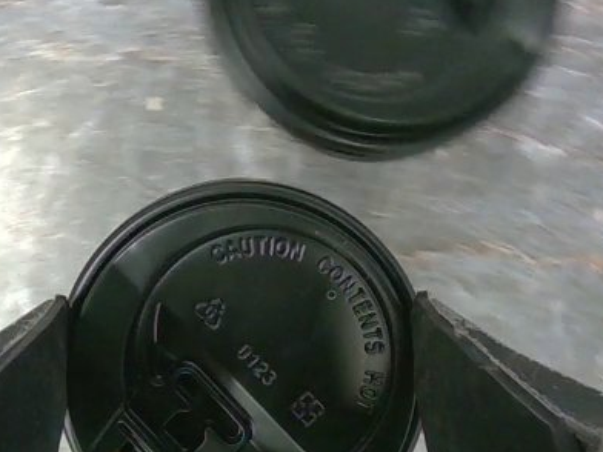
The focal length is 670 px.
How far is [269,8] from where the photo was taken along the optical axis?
152mm

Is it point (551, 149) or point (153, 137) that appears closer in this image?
point (153, 137)

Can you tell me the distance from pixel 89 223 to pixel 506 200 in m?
0.171

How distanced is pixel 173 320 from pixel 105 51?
0.508 feet

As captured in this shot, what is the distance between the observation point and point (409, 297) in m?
0.155

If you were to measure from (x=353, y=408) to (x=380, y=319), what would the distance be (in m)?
0.021

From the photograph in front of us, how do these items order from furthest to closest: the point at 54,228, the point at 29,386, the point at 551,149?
the point at 551,149, the point at 54,228, the point at 29,386

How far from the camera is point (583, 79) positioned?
28.8 cm

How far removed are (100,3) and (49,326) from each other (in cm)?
17.8

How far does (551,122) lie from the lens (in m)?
0.286

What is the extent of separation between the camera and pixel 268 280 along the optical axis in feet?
0.488

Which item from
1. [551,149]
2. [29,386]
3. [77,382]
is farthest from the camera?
[551,149]

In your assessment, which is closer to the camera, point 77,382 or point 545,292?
point 77,382

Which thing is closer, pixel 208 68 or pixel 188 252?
pixel 188 252

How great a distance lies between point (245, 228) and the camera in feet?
0.489

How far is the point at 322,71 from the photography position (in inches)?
6.05

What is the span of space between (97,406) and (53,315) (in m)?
0.027

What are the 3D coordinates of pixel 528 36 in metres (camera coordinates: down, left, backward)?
(-0.043, -0.051, -0.157)

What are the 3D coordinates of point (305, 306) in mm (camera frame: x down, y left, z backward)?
(18, -1, -149)

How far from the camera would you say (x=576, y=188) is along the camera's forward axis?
11.33 inches

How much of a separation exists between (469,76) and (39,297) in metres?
0.187

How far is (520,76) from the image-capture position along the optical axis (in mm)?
161

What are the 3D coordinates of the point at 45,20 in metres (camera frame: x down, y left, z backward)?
(-0.082, 0.102, -0.258)
